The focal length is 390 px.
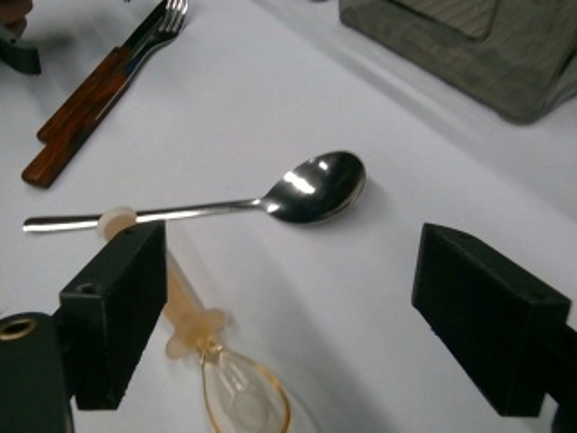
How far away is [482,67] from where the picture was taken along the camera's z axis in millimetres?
203

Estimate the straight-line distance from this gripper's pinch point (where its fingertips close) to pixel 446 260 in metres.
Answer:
0.043

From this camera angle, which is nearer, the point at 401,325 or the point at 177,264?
the point at 401,325

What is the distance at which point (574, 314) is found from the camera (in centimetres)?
15.3

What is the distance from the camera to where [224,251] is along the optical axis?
185 mm

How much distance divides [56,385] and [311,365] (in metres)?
0.114

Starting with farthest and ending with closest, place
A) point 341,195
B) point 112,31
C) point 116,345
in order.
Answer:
1. point 112,31
2. point 341,195
3. point 116,345

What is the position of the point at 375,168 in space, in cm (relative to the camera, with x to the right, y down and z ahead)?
(4.3, -2.4, 20.2)

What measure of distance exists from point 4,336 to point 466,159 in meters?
0.198

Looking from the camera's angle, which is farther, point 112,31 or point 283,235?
point 112,31

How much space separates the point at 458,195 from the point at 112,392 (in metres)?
0.167

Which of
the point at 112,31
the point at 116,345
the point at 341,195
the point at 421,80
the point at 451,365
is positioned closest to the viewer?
the point at 116,345

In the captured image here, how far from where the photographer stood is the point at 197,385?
15.2 centimetres

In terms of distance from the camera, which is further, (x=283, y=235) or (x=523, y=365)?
(x=283, y=235)

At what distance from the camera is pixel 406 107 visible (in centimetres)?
22.4

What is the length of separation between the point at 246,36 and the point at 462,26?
5.90 inches

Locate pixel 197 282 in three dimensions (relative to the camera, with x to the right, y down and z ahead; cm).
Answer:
(-4.2, 3.0, 17.7)

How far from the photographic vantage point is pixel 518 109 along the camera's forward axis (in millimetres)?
201

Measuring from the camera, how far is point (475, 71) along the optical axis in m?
0.208

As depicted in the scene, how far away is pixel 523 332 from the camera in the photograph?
70mm

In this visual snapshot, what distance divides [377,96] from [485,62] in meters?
0.055

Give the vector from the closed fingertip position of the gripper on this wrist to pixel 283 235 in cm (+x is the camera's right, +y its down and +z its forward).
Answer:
(-0.1, 0.2, 7.3)

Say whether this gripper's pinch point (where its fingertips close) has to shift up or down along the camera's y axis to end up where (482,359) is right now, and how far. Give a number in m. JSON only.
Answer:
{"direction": "down", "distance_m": 0.022}

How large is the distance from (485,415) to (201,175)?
0.164 meters

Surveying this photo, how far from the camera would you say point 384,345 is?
153 mm

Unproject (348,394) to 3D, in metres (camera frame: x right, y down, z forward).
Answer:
(0.022, 0.065, 0.145)

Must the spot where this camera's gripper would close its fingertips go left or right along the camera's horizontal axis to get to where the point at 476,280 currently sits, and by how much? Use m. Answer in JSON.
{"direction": "right", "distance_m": 0.039}
